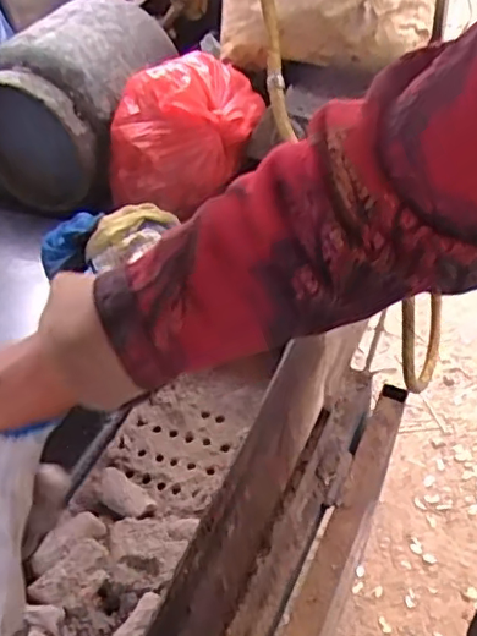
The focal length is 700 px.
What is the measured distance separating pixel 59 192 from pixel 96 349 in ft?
2.445

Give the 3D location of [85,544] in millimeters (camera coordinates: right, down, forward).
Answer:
(-149, 221, 673)

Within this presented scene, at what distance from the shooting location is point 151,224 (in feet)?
2.954

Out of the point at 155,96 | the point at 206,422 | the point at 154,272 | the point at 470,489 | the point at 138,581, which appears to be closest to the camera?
the point at 154,272

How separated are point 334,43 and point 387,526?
94.0 cm

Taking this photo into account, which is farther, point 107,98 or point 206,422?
point 107,98

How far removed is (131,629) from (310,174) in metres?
0.453

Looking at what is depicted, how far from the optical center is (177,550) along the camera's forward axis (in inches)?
25.61

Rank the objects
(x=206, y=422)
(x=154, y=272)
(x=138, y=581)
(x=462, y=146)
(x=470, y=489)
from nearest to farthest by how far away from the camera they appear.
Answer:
1. (x=462, y=146)
2. (x=154, y=272)
3. (x=138, y=581)
4. (x=206, y=422)
5. (x=470, y=489)

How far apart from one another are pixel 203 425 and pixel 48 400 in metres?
0.446

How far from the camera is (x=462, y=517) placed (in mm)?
1421

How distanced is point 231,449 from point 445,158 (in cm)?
53.5

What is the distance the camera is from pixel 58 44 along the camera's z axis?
0.985 metres

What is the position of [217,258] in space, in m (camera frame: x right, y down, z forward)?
(-0.010, -0.029, 0.362)

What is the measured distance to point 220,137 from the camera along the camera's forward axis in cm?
96.1

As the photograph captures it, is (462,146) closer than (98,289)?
Yes

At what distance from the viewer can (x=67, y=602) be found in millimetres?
633

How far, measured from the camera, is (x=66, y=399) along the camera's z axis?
0.365m

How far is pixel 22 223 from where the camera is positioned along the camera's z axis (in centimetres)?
105.2

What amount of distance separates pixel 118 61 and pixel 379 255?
77.7 centimetres

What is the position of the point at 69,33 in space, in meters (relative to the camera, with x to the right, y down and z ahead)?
(-0.225, -0.378, 1.006)

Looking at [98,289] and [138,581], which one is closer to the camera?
[98,289]

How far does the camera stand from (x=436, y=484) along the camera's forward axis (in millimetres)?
1486
